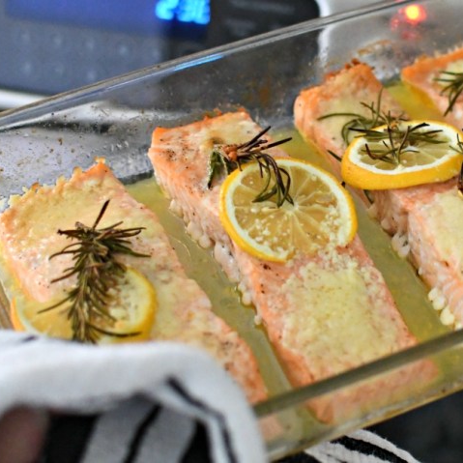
The actual distance between point 54,280 and the baked salmon fillet seen at 297,288 is close to 9 centimetres.
From the viewpoint of this photo, the lemon slice seen at 122,309 is 54 centimetres away.
Going straight from point 137,247 to the lemon slice seen at 122,309 covers 4 centimetres.
Point 419,160 lies at roughly 60 centimetres from the camera.
The distance between the camera and the baked salmon fillet seen at 297,288 comes out to 57 centimetres.
Point 137,247 sits 57 centimetres from the camera.
